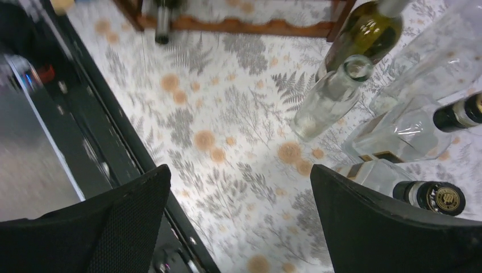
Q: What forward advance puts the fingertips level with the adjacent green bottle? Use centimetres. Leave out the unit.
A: 22
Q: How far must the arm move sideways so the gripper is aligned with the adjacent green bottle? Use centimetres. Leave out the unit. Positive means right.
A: 16
